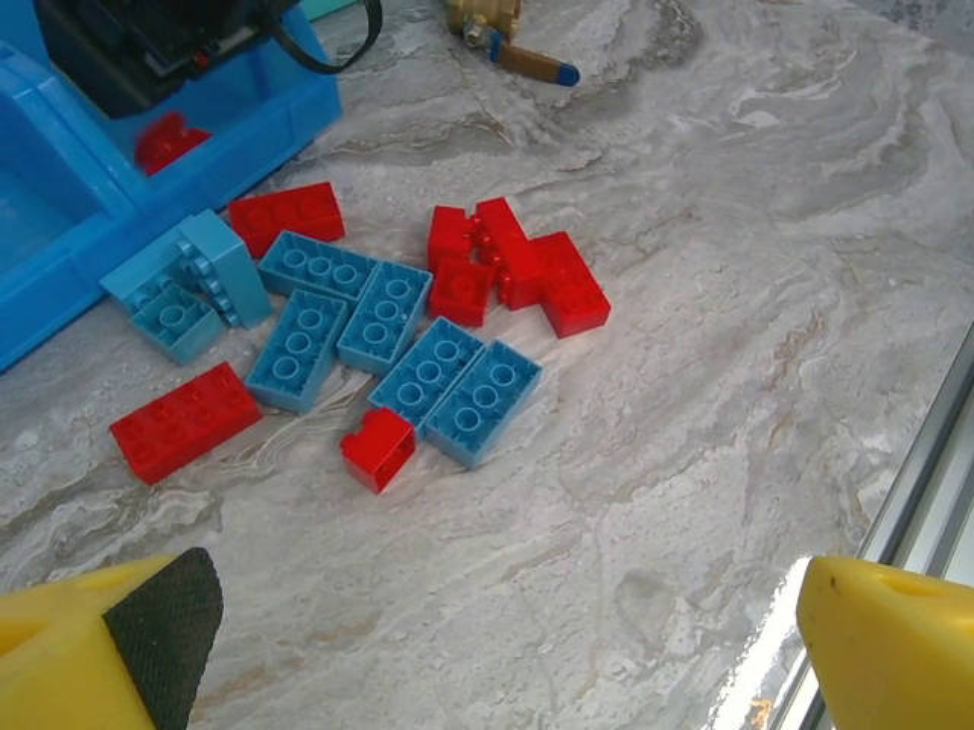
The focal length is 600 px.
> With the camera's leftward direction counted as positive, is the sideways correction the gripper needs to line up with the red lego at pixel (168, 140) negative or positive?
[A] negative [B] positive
[B] positive
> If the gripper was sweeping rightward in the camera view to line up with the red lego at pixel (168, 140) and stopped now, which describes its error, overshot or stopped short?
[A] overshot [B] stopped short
[A] overshot
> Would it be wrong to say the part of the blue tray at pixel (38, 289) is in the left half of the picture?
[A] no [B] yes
[A] no
